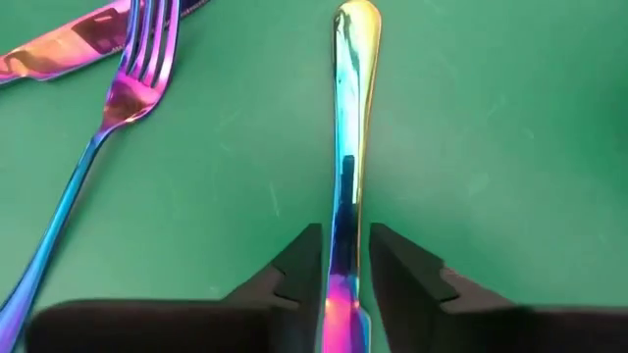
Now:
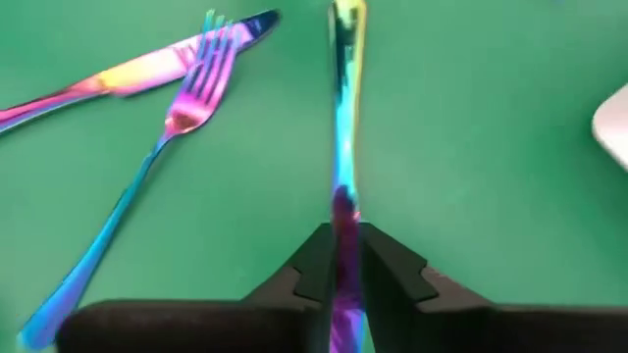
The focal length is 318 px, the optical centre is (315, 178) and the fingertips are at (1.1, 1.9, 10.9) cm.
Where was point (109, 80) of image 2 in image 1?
[25, 61]
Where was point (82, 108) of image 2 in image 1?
[4, 95]
